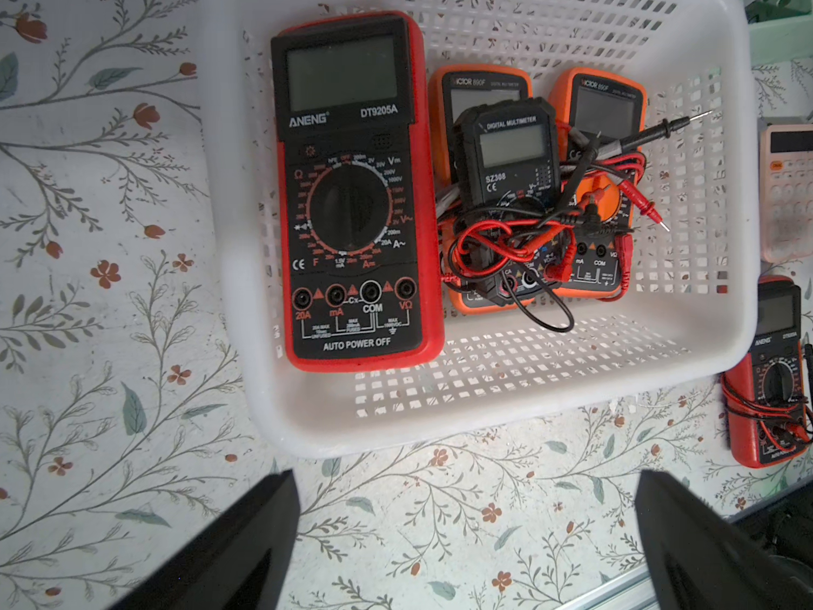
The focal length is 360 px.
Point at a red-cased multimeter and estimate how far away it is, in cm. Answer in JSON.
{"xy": [356, 179], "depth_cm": 19.6}
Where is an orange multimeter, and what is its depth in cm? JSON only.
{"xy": [597, 100], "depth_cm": 29.9}
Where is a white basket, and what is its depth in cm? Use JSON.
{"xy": [651, 23], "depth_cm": 27.3}
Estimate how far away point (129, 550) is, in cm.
25.6
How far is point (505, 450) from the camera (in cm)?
33.5
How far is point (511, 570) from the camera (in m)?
0.339
